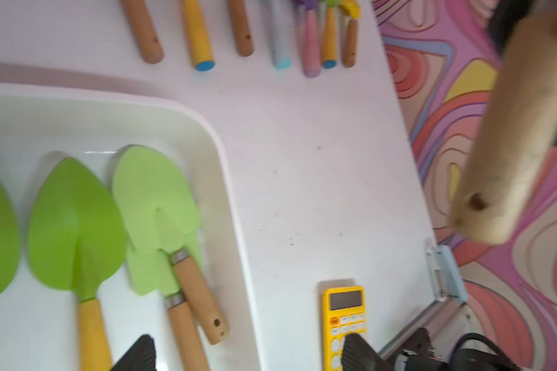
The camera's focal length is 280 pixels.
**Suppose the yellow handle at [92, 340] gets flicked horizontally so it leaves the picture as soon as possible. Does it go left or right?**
left

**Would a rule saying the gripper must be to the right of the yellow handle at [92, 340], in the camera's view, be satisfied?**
yes

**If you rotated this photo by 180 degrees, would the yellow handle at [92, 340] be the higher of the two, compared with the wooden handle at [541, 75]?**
yes

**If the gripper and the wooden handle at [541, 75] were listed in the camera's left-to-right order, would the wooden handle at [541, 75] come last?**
yes

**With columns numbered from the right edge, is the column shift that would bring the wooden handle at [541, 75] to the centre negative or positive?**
positive

